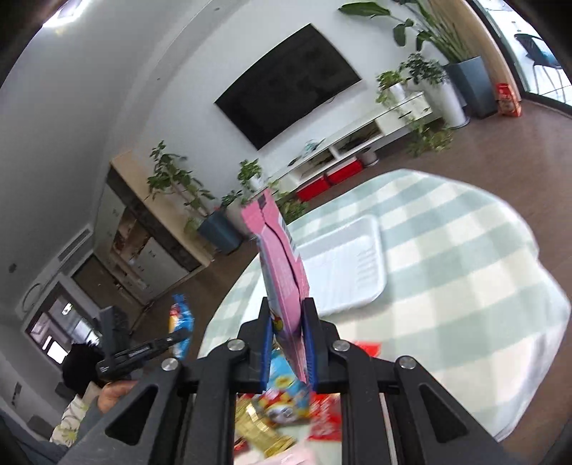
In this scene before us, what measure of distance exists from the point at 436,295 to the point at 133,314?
5338mm

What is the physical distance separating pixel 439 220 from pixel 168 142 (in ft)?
9.619

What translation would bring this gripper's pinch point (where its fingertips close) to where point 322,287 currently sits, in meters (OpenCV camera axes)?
(0.053, 0.024, 0.198)

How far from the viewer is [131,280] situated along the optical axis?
388.7 cm

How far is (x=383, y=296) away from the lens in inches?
9.22

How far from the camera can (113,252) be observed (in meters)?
3.509

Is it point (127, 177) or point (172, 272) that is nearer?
point (127, 177)

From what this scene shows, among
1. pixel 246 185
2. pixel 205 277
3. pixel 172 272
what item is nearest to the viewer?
pixel 246 185

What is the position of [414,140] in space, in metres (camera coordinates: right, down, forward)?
(1.175, -0.988, 1.589)

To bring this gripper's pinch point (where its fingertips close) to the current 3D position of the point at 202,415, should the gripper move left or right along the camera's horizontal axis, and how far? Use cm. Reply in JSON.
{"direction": "left", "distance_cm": 2.4}

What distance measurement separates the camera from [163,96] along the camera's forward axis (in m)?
1.863

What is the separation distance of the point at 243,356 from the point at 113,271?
542.5cm

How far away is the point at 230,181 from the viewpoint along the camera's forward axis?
2.426 m

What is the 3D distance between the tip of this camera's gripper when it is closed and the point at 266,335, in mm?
42

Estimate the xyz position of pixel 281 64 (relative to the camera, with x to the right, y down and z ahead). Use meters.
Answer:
(-0.047, -1.684, 1.503)

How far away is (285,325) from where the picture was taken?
0.329 feet

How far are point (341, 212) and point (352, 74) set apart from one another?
71.26 inches

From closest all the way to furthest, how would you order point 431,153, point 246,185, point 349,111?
1. point 431,153
2. point 349,111
3. point 246,185

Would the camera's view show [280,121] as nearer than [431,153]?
No

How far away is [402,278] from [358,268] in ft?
0.266

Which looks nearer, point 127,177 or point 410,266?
point 410,266

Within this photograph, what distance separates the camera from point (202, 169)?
7.865ft

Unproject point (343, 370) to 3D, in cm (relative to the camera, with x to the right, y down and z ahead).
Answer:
(2.0, 4.4, 6.8)

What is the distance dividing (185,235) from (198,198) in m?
0.721

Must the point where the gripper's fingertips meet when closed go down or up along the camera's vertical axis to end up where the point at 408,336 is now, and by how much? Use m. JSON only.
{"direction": "down", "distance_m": 0.049}

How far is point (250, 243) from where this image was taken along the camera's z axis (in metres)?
2.425

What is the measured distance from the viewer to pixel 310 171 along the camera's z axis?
2061 mm
